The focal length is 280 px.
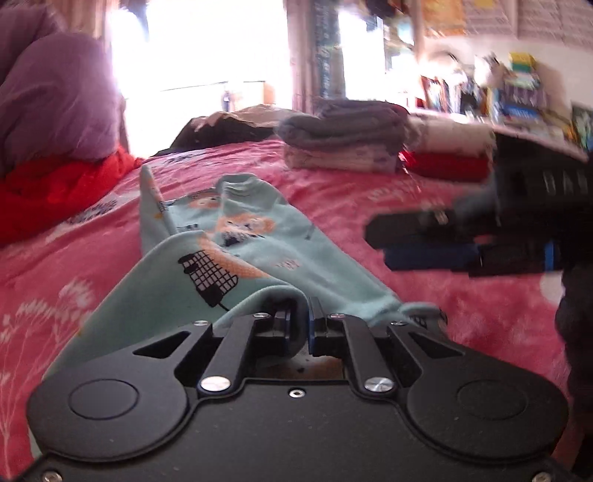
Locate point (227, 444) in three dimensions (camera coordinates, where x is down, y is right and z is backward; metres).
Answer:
(0.041, -0.014, -0.042)

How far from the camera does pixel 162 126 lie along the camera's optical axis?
111.48 inches

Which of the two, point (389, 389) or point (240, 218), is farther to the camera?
point (240, 218)

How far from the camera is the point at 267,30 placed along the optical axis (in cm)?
278.2

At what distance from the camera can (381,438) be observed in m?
0.044

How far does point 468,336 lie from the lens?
17.0 cm

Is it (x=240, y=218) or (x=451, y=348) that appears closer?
(x=451, y=348)

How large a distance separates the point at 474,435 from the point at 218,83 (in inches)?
144.75

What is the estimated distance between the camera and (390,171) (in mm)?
507

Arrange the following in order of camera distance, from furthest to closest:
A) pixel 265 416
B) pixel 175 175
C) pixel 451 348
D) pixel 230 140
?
pixel 230 140, pixel 175 175, pixel 451 348, pixel 265 416

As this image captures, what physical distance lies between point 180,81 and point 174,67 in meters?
0.211

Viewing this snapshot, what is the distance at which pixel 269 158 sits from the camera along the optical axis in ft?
2.217

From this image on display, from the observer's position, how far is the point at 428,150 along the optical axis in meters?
0.476

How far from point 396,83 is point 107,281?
6.314 ft

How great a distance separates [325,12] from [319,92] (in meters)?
0.751

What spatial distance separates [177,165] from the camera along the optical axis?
69.1 cm

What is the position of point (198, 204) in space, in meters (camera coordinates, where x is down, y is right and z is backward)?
(-0.049, -0.142, -0.374)

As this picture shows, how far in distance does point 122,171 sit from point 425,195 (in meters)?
0.732

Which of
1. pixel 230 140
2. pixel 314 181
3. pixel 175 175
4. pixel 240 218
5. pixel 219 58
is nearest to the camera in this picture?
pixel 240 218

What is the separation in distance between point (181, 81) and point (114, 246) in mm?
3306

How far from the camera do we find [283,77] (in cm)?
215.6

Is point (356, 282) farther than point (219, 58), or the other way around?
point (219, 58)

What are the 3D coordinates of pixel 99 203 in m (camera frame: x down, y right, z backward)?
(-0.077, -0.431, -0.484)
